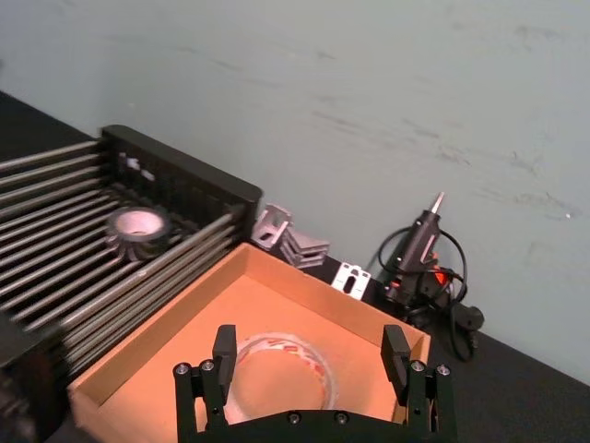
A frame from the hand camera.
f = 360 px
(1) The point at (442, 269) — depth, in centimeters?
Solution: Its depth is about 37.4 cm.
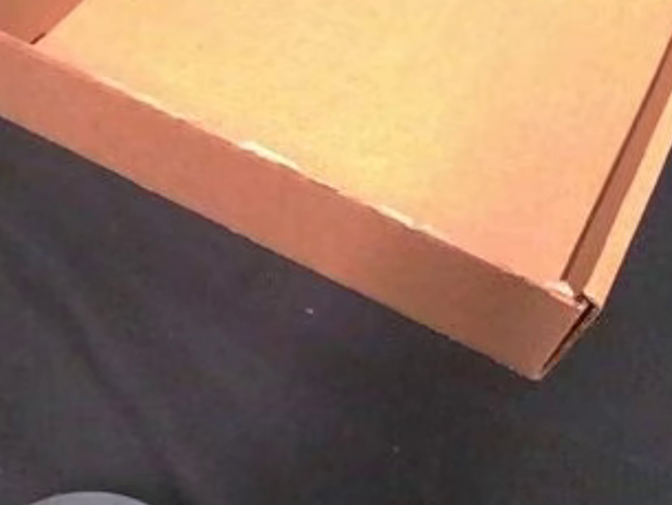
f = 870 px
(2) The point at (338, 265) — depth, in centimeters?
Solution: Its depth is about 24.5 cm.
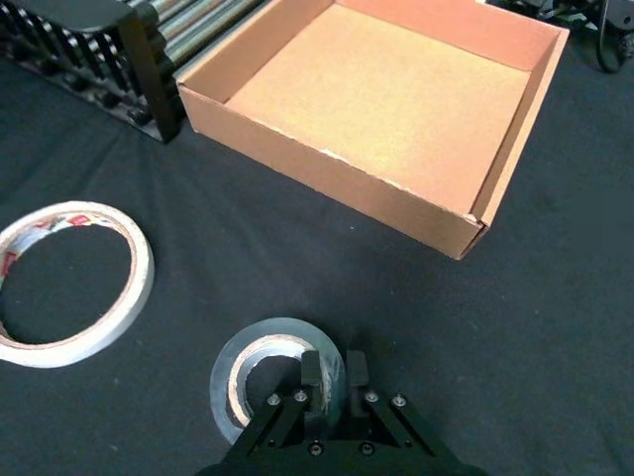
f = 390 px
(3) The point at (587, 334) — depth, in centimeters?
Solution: Its depth is about 20.6 cm.
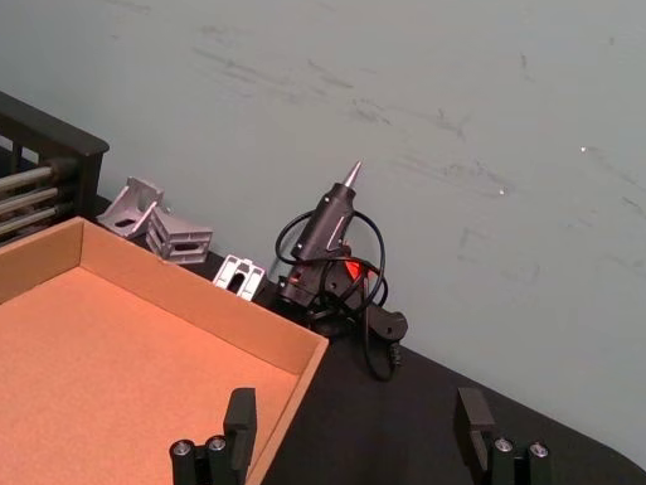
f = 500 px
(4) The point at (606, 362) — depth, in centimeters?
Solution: Its depth is about 38.7 cm.
